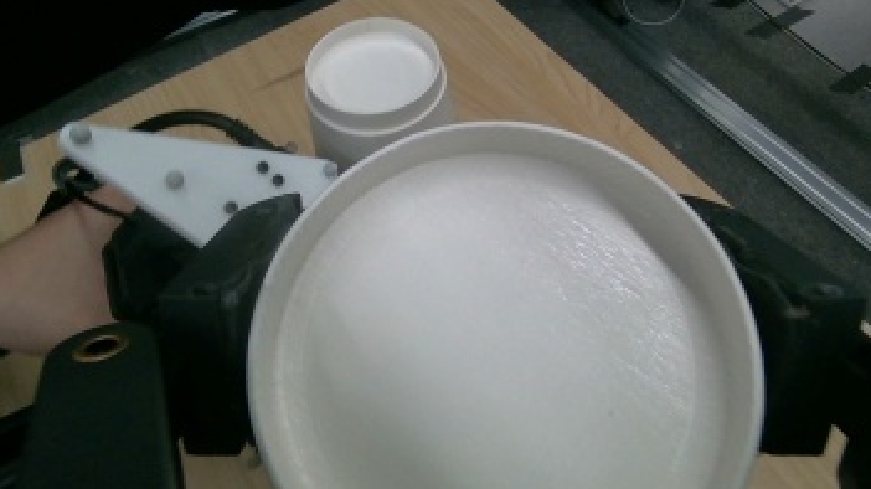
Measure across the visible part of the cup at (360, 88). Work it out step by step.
Real size ≈ 6.4 cm
Edge pixels: (310, 111), (440, 54)
Size in pixels = sqrt((440 - 310)^2 + (111 - 54)^2) = 142 px
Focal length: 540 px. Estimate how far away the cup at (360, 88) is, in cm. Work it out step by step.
Distance from the camera = focal length * real size / size in pixels = 540 * 6.4 / 142 = 24.3 cm
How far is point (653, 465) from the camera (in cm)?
6.7
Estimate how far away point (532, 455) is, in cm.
6.7
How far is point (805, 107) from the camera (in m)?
1.289
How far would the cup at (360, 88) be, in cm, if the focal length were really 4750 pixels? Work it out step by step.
Distance from the camera = focal length * real size / size in pixels = 4750 * 6.4 / 142 = 214.1 cm
